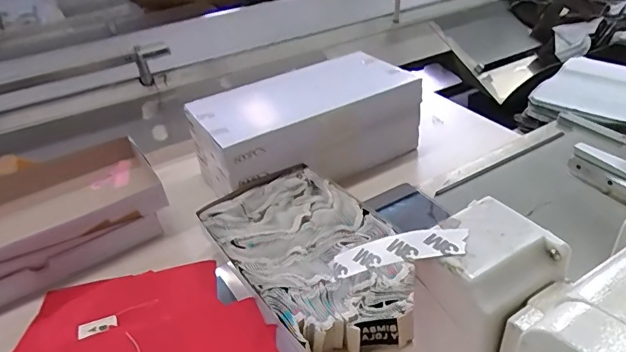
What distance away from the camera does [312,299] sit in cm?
45.0

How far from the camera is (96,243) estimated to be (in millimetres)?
580

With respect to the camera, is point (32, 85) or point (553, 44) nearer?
point (32, 85)

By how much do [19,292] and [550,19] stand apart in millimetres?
1529

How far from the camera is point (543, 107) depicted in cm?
90.6

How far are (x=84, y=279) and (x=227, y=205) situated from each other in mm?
189

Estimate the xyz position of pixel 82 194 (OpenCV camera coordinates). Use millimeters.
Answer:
(-316, 26, 663)

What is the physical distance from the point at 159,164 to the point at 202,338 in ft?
1.24

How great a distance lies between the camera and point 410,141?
0.72 metres

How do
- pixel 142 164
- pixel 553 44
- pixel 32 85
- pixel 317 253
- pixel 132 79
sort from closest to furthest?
pixel 317 253
pixel 142 164
pixel 32 85
pixel 132 79
pixel 553 44

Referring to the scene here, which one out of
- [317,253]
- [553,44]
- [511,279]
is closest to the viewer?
[511,279]

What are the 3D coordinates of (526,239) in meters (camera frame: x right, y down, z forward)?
(0.087, 0.026, 0.188)

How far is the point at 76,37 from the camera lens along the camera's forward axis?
137.7 cm

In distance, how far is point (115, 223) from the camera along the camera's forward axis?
58.0 centimetres

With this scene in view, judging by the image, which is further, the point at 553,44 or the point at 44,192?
the point at 553,44

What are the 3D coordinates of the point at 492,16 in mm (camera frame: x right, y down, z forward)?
(573, -510, 1487)

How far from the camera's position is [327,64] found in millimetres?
733

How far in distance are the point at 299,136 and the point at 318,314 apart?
0.830 ft

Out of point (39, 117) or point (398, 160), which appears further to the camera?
point (39, 117)

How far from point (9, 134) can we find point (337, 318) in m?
0.87

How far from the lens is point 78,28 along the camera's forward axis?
1462 mm

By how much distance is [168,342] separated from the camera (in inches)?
17.53

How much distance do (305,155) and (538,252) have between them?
46.2cm
